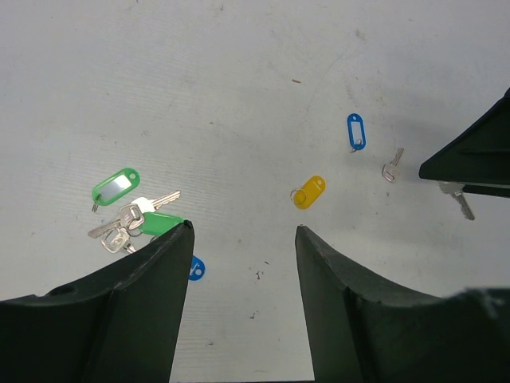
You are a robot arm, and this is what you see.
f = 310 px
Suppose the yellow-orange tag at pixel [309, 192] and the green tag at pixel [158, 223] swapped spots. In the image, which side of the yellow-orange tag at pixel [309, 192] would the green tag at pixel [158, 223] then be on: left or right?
right

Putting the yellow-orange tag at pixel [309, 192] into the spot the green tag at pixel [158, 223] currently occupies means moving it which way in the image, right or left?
left

